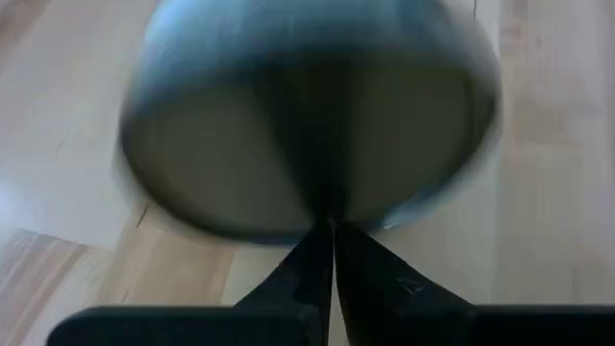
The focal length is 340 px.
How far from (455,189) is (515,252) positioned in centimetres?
3.0

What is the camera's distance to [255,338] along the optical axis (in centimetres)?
3.5

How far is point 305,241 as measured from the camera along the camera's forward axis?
87mm

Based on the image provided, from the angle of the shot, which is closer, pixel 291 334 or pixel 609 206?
pixel 291 334

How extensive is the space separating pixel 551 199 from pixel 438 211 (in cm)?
4.4

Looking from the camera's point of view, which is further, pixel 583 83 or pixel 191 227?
pixel 583 83

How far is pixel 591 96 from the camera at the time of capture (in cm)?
14.7

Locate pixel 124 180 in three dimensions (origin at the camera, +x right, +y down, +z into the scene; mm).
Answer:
(-73, 3, 134)

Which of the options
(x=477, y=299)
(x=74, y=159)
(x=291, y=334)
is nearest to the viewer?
(x=291, y=334)

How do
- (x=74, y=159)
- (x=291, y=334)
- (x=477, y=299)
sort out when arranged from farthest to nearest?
(x=74, y=159) > (x=477, y=299) > (x=291, y=334)

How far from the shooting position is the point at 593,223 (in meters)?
0.126

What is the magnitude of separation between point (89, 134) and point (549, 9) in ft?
0.723

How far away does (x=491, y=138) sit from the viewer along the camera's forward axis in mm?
139

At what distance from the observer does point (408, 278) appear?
0.068m

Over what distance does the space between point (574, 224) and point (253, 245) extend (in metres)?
0.118

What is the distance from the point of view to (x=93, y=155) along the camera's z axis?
0.457 feet

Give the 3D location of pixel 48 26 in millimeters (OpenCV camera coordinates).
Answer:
(-129, -73, 167)

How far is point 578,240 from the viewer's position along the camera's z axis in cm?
12.3

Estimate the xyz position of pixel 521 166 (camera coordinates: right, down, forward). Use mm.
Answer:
(85, -3, 135)

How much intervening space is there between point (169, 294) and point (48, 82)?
0.116 metres

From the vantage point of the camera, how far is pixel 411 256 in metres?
0.122

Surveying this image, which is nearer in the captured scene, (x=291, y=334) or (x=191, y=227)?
(x=291, y=334)

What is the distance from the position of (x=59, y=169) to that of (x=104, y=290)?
0.055m
